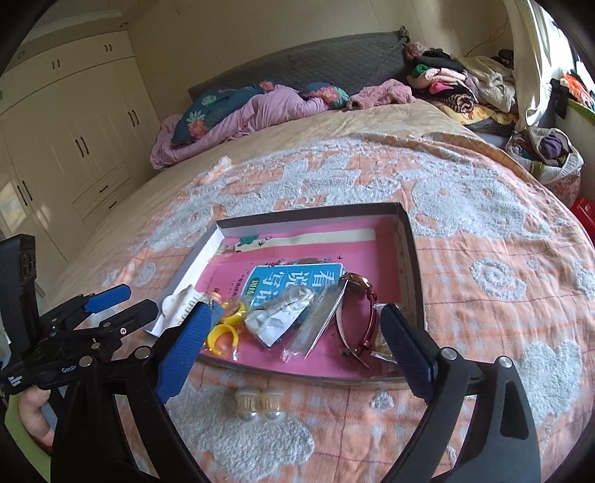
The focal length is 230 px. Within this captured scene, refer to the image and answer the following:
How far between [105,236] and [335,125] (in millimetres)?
1169

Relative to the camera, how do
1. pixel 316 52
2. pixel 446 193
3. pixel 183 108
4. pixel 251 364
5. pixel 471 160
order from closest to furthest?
pixel 251 364, pixel 446 193, pixel 471 160, pixel 316 52, pixel 183 108

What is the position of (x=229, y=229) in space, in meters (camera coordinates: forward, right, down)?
(0.388, -0.116, -0.025)

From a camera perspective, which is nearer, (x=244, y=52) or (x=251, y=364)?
(x=251, y=364)

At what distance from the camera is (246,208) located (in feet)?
1.54

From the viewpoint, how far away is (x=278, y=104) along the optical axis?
1259mm

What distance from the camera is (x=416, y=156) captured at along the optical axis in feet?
1.56

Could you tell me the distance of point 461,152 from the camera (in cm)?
42.6

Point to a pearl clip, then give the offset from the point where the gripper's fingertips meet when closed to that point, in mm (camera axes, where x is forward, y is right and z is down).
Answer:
(257,403), offset (27, -34, 98)

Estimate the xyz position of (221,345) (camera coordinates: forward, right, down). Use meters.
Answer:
(0.225, -0.082, 0.111)

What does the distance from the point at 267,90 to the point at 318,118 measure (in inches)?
26.88

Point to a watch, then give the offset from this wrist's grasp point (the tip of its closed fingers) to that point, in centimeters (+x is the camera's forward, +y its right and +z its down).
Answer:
[363, 308], offset (9.0, 6.7, 2.9)

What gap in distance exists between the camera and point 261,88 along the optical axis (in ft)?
4.89

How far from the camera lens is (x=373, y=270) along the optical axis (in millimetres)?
255

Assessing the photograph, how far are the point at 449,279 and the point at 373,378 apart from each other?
0.15 meters

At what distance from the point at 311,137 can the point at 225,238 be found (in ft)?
2.01

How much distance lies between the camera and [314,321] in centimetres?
20.1

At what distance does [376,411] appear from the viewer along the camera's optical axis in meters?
0.14

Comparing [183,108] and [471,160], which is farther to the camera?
[183,108]
